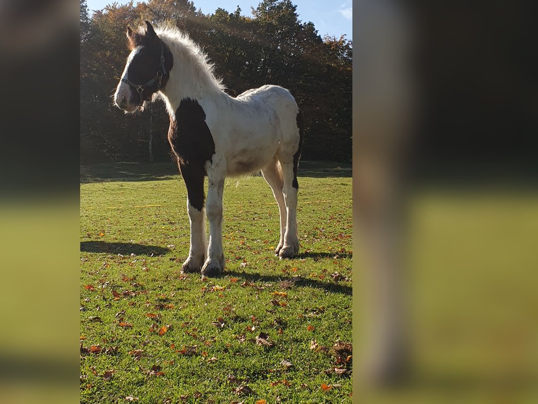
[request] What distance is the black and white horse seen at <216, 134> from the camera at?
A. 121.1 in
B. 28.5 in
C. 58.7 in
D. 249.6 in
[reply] A. 121.1 in
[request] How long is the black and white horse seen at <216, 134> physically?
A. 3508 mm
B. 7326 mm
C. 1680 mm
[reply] C. 1680 mm
